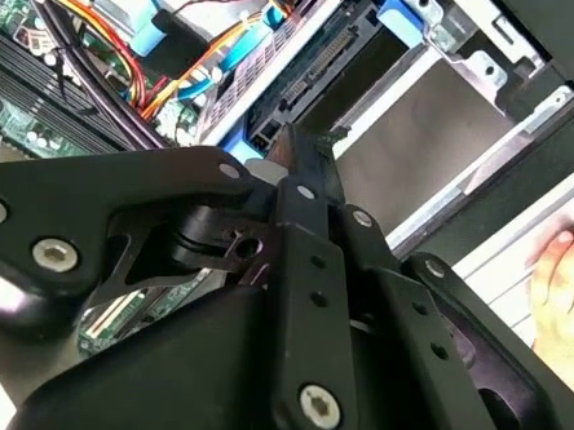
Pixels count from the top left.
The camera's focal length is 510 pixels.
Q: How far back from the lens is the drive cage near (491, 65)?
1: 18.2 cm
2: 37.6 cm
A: 1
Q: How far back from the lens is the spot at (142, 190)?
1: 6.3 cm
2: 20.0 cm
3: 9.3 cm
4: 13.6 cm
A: 3
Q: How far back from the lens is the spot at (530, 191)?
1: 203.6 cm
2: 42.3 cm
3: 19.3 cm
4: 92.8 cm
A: 3
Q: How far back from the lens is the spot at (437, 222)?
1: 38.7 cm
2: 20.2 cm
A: 2
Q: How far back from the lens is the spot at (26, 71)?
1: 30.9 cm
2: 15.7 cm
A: 1
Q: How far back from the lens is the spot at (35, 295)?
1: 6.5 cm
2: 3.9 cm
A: 1
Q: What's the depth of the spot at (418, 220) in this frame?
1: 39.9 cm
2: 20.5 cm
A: 2
